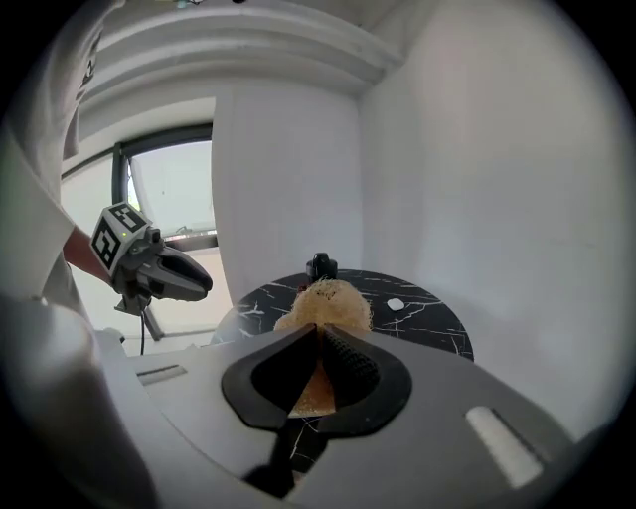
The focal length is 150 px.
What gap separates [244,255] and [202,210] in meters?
0.642

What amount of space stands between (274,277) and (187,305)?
0.879 m

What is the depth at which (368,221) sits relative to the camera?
112.2 cm

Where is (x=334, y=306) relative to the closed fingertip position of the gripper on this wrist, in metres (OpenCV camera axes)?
(0.019, -0.005, 0.015)

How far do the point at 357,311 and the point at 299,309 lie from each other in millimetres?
49

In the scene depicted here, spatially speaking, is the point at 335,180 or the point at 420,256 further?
the point at 335,180

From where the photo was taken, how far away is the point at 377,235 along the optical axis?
1057 mm

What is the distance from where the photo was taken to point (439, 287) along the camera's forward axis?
662 millimetres

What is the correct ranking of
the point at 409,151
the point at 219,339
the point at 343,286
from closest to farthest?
the point at 343,286 < the point at 219,339 < the point at 409,151

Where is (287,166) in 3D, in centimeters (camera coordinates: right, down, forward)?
(-19.9, -52.0, 85.4)

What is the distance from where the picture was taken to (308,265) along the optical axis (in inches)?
15.85

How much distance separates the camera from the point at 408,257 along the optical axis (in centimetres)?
83.4

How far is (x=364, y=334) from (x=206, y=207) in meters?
1.392

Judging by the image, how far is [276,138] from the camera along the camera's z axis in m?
0.782

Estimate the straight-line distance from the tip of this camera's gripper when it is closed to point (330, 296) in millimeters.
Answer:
28

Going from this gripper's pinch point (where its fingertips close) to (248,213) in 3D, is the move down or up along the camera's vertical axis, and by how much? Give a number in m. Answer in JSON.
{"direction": "up", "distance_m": 0.268}

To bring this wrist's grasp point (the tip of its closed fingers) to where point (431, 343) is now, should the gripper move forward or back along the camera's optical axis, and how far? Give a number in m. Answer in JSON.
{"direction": "forward", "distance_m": 0.192}

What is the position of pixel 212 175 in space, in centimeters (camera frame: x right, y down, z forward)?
(-59.6, -41.4, 67.9)

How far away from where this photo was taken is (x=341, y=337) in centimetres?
8.7

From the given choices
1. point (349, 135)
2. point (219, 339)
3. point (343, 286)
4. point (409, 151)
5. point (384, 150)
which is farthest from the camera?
point (349, 135)

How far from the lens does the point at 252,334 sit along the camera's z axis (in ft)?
1.254

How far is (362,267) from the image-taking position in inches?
49.69

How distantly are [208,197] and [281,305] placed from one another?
3.578ft

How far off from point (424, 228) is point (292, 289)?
75.0cm

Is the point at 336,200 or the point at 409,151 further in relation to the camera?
the point at 336,200

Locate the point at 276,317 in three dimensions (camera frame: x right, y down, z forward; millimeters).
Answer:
(-142, 222, 460)

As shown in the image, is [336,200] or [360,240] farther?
[360,240]
